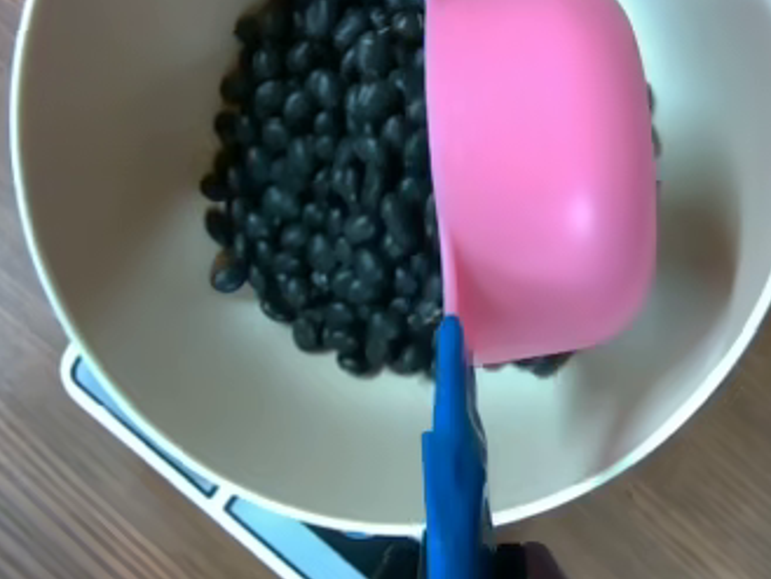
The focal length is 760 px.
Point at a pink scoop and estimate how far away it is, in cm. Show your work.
Position in the image: (537, 111)
Endpoints: (431, 169), (653, 150)
Size in pixels = sqrt((653 - 431)**2 + (169 - 150)**2) = 223 px
Real size ~ 3.8 cm
Depth = focal length * real size / size in pixels = 760 * 3.8 / 223 = 13.0 cm
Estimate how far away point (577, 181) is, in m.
0.125
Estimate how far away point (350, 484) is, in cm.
17.4
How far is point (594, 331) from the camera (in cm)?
13.8
